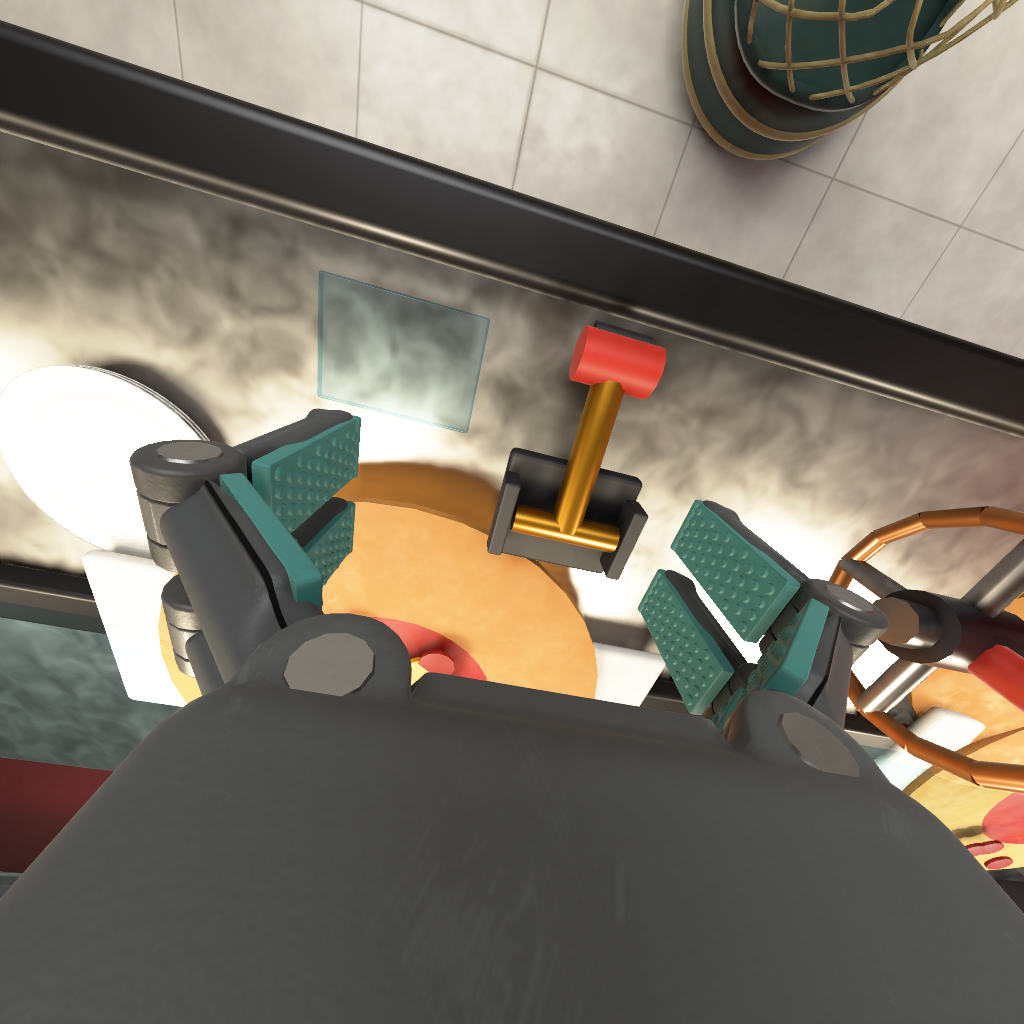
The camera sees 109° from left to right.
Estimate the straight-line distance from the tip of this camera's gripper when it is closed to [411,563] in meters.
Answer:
0.35

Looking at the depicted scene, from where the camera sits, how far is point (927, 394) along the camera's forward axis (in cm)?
39.6

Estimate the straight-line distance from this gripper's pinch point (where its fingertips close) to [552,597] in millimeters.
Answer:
373

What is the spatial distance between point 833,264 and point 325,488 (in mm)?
1694

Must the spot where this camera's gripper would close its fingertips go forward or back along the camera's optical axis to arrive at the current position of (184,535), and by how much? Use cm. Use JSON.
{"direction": "back", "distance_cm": 7.3}

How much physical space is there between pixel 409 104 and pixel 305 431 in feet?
4.67

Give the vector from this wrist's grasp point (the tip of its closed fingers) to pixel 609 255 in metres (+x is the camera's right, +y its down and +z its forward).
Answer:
(0.089, -0.243, 0.208)

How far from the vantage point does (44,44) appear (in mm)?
276

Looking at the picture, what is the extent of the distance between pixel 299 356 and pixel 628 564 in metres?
0.51

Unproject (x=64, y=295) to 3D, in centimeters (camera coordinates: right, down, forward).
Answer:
(-47.4, -23.0, 38.4)

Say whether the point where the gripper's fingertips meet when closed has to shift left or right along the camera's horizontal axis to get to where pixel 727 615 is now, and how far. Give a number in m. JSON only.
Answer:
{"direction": "right", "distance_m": 0.057}

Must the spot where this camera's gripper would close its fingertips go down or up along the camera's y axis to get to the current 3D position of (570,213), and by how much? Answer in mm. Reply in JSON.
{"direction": "up", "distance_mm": 273}

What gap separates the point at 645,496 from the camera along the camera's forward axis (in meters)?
0.49

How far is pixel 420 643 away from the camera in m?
0.51

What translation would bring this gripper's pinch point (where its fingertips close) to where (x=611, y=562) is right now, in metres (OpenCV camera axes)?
(0.100, 0.047, 0.243)

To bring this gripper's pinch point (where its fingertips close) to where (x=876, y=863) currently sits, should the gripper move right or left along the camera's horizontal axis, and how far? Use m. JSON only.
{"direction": "right", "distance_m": 0.029}

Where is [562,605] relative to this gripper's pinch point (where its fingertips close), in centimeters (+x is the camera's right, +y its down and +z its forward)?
(6.6, 12.2, 36.1)

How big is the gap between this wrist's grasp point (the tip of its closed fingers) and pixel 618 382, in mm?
235

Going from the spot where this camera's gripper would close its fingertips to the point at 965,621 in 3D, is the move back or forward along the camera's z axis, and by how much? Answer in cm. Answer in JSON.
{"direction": "forward", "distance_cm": 12.8}

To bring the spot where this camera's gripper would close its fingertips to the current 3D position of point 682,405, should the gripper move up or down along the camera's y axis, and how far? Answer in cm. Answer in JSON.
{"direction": "up", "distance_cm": 13.4}
